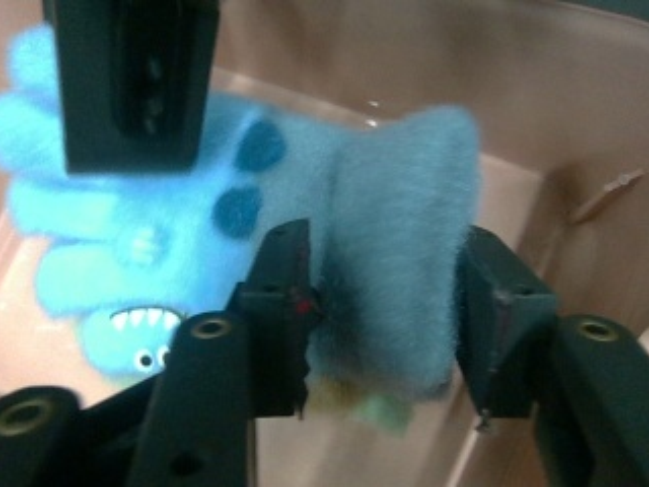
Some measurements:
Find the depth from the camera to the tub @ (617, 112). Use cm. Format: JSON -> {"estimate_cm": 10.6}
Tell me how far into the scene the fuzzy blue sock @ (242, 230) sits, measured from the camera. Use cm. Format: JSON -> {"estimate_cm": 12.2}
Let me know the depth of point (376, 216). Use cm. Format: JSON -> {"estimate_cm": 10.3}
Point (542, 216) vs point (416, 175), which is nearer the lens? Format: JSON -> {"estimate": "point (416, 175)"}
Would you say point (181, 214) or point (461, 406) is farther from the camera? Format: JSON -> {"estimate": "point (461, 406)"}
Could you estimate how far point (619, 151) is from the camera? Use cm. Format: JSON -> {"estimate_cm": 11.3}
